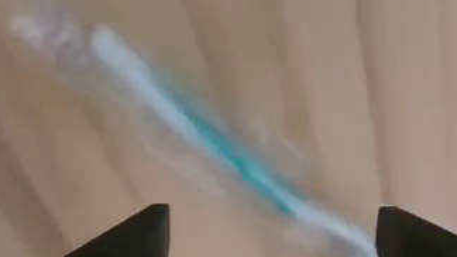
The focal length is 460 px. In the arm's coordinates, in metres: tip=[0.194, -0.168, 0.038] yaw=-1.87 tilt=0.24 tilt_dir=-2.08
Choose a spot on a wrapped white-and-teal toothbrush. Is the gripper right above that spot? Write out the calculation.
Wrapped white-and-teal toothbrush: pixel (200, 141)
Going straight down, the gripper lands at: (234, 137)
Offset right in the image: about -0.011 m
Offset up in the image: about 0.000 m
Image right, in the arm's axes = (cos(yaw), sin(yaw)) = (cos(-1.87), sin(-1.87)) = (-0.295, -0.956)
Image up, in the arm's axes = (-sin(yaw), cos(yaw)) = (0.956, -0.295)
Move = offset right * image right + offset up * image up = -0.011 * (-0.295, -0.956) + 0.000 * (0.956, -0.295) = (0.003, 0.011) m
Target = tip + move = (0.194, -0.168) + (0.003, 0.011) = (0.197, -0.157) m
Length of the move = sqrt(0.003^2 + 0.011^2) = 0.011 m
Lined up (within 0.02 m)? 0.011 < 0.02, so yes
